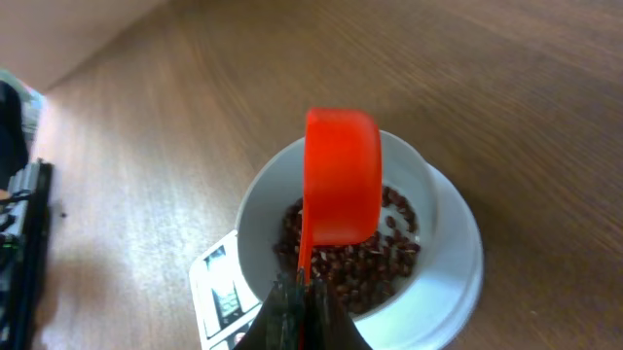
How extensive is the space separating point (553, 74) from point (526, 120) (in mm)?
52

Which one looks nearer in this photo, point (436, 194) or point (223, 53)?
point (436, 194)

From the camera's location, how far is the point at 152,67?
0.597 meters

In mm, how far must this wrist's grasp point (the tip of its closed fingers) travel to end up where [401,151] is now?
117

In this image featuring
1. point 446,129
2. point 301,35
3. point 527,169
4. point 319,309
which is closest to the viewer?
point 319,309

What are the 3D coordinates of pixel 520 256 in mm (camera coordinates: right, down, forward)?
(138, 54, 205)

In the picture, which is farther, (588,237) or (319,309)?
(588,237)

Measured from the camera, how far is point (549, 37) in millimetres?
283

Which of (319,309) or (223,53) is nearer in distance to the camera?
(319,309)

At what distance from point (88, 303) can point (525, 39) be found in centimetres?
52.0

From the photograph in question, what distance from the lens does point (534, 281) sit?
19.5 cm

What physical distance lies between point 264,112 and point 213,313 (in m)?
0.233

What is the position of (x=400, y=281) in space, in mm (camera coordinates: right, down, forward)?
(53, 62, 183)

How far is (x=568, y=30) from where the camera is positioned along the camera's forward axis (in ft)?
0.916

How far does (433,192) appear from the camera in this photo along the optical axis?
163 mm

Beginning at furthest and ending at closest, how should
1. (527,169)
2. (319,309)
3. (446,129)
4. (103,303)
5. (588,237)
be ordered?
(103,303) > (446,129) > (527,169) > (588,237) > (319,309)

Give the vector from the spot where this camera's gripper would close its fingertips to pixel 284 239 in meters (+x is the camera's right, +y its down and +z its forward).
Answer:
(-0.016, 0.010, 0.122)

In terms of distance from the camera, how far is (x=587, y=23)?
275 mm

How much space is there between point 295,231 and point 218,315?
0.101 m

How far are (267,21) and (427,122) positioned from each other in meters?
0.345

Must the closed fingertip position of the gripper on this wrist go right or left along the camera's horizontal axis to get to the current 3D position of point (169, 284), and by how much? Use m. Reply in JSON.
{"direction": "left", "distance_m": 0.136}

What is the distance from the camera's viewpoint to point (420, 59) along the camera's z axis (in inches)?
13.05

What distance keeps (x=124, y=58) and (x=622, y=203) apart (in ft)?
2.675

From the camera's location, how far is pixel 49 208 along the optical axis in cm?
47.9

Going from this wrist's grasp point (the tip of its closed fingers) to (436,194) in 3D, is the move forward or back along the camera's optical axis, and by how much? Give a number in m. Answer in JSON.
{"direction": "forward", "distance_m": 0.061}

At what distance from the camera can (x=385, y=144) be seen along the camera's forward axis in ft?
0.634

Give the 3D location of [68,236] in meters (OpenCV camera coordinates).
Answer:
(-0.323, 0.084, 0.420)
